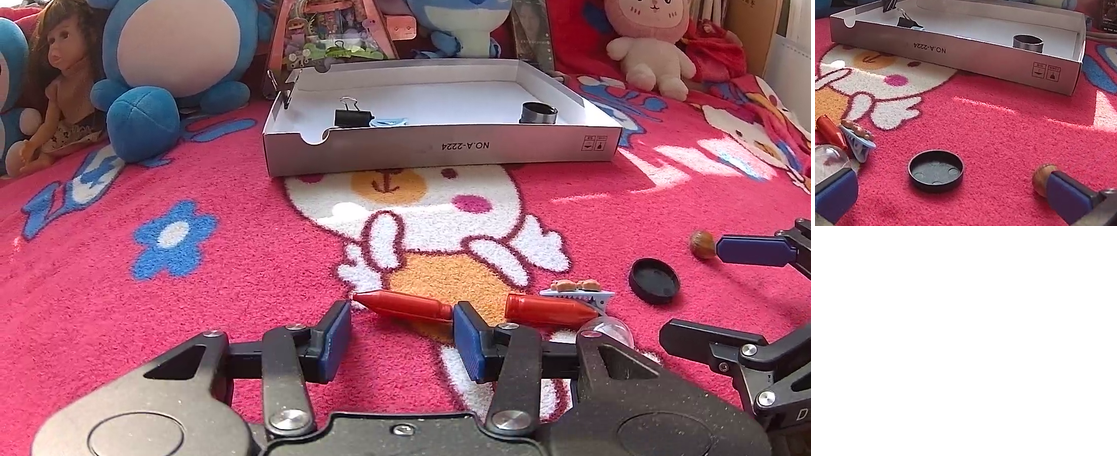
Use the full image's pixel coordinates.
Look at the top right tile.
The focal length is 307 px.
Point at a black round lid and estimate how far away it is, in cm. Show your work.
Pixel: (936, 170)
Edges: (908, 171), (963, 171)
Apparent span = 963 - 908 = 55 px
Real span ≈ 3.3 cm
Distance = focal length · real span / apparent span = 307 · 3.3 / 55 = 18.4 cm
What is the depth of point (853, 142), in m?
0.19
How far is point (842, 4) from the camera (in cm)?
55.9
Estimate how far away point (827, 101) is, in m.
0.24
